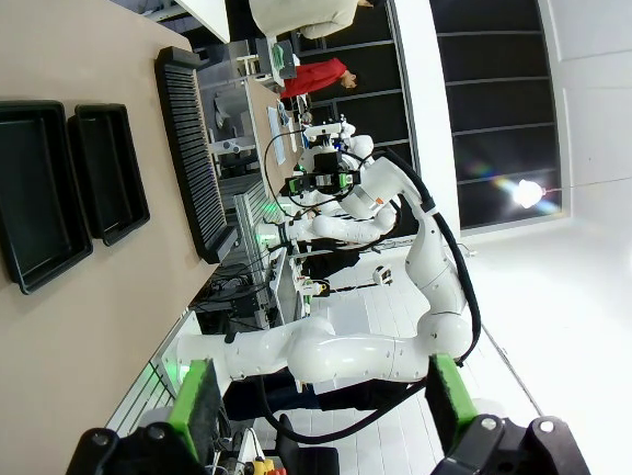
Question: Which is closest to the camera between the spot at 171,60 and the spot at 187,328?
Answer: Should be the spot at 171,60.

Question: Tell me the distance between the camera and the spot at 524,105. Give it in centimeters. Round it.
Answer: Approximately 529 centimetres.

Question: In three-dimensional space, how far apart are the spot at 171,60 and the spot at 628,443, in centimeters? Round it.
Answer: Approximately 351 centimetres.

